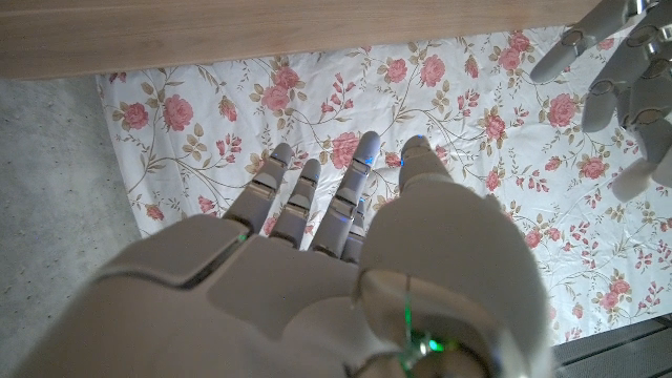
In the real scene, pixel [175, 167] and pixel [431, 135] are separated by 60 centimetres, point to point.
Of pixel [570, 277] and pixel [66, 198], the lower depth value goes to pixel [66, 198].
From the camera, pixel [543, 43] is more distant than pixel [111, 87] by 13 centimetres.
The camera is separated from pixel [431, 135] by 59 centimetres.
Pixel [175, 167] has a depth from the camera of 50 centimetres.
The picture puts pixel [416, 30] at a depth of 50 centimetres.
